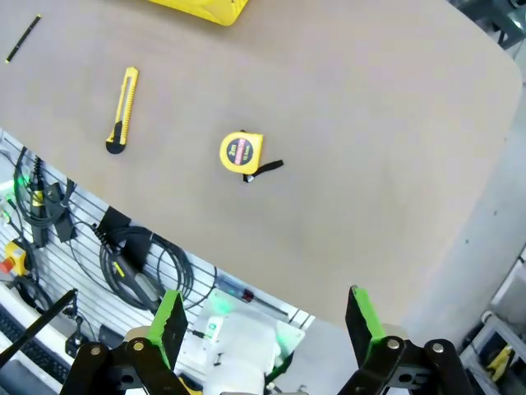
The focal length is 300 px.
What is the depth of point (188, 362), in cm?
71.8
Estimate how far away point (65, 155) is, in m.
0.465
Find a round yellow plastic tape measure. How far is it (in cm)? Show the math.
Position in the image: (240, 151)
Endpoints: (237, 172), (243, 132)
Span in pixels = sqrt((243 - 237)^2 + (172 - 132)^2) = 40 px
Actual span ≈ 5.8 cm
Depth = focal length * actual span / span in pixels = 300 * 5.8 / 40 = 43.5 cm
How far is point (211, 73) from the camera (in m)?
0.416
